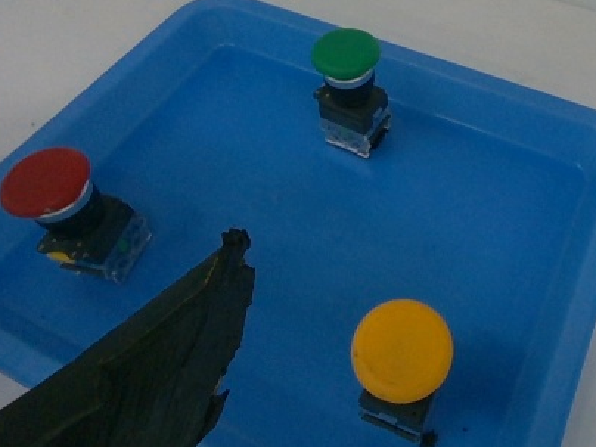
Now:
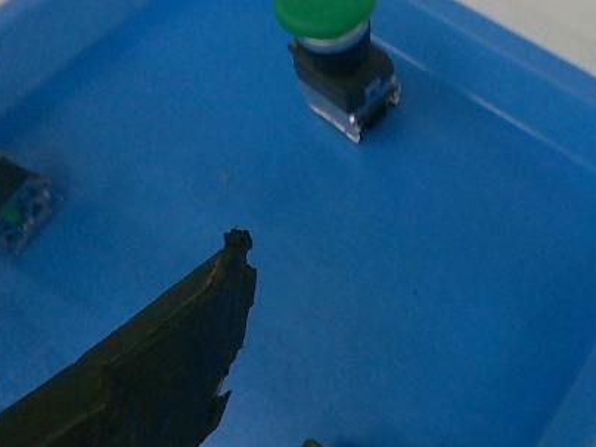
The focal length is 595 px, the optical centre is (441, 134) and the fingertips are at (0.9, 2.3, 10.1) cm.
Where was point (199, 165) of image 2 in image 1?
[253, 192]
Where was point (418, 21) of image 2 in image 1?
[393, 69]
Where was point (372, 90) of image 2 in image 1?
[376, 116]
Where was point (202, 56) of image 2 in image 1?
[231, 119]
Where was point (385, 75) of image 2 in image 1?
[384, 105]
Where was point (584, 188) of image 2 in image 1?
[529, 162]
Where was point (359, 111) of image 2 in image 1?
[369, 133]
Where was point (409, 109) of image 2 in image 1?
[397, 131]
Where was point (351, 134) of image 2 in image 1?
[362, 153]
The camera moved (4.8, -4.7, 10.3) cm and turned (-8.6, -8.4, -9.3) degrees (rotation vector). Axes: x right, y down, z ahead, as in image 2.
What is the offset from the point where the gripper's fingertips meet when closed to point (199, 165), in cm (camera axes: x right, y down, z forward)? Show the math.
Match in image 1: (253, 192)
Lens distortion: small
With the camera's turn undone = (253, 192) rotated by (8.6, 8.4, 9.3) degrees = (346, 79)
Disparity in x = 346 - 199 = 147 px
Pixels from centre = 346 - 441 = -95 px
Depth = (focal length * move right - pixels from centre * move ahead) / disparity = (595 * 4.8 - (-95) * 10.3) / 147 = (2856 - (-978.5)) / 147 = 3834.5 / 147 = 26.1 cm
Right of the camera = (x - centre x) * depth / focal length = (199 - 441) * 26.1 / 595 = -10.6 cm
Down from the camera = (y - centre y) * depth / focal length = (165 - 134) * 26.1 / 595 = 1.4 cm
Offset = (right, down, depth) - fingertips = (-10.6, 1.4, 26.1) - (0.9, 2.3, 10.1) = (-11.5, -0.9, 16.0) cm
If I closed now, would that point be between the fingertips? no
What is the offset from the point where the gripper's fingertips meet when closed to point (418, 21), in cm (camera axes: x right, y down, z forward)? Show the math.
Match in image 1: (393, 69)
Lens distortion: small
With the camera's turn undone = (393, 69) rotated by (8.6, 8.4, 9.3) degrees = (499, -23)
Disparity in x = 499 - 418 = 81 px
Pixels from centre = 499 - 441 = 58 px
Depth = (focal length * move right - pixels from centre * move ahead) / disparity = (595 * 4.8 - 58 * 10.3) / 81 = (2856 - 597.4) / 81 = 2258.6 / 81 = 27.9 cm
Right of the camera = (x - centre x) * depth / focal length = (418 - 441) * 27.9 / 595 = -1.1 cm
Down from the camera = (y - centre y) * depth / focal length = (21 - 134) * 27.9 / 595 = -5.3 cm
Offset = (right, down, depth) - fingertips = (-1.1, -5.3, 27.9) - (0.9, 2.3, 10.1) = (-2.0, -7.6, 17.8) cm
If I closed now, would that point be between the fingertips? no
